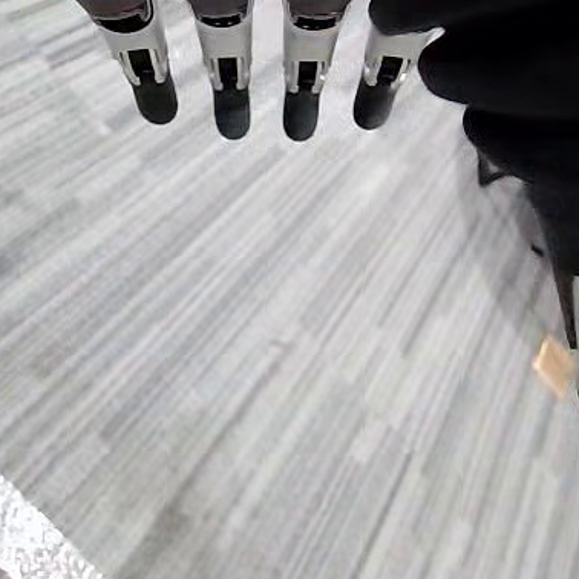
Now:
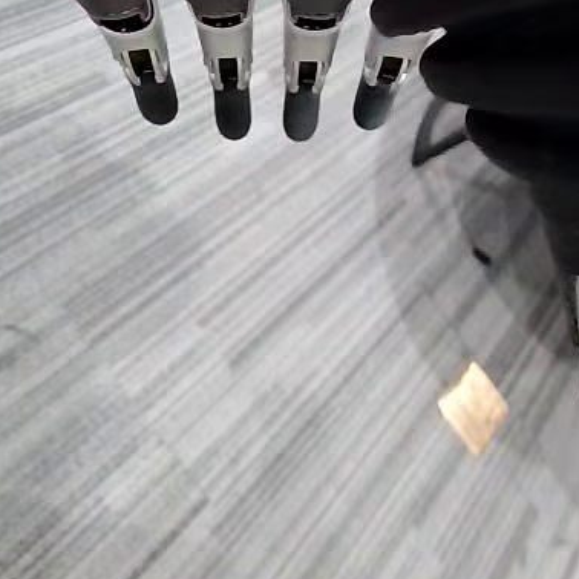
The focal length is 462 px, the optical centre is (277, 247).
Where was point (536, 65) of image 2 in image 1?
on the gripper
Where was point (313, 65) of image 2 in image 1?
on the gripper
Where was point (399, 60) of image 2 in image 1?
on the gripper
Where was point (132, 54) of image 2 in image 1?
on the gripper
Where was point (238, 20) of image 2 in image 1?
on the gripper
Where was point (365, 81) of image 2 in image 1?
on the gripper
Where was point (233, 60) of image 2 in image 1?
on the gripper
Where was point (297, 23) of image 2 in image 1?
on the gripper
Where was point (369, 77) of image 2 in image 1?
on the gripper
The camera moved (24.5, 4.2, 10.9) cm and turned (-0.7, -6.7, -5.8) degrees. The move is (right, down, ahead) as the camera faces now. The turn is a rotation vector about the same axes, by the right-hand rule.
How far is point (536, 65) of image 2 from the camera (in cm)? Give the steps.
Same point in image 1: it moves with the camera, so can't triangulate
Depth by eye ≈ 6.2 cm
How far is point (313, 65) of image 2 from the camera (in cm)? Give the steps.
Same point in image 1: it moves with the camera, so can't triangulate
Depth by eye ≈ 15.3 cm
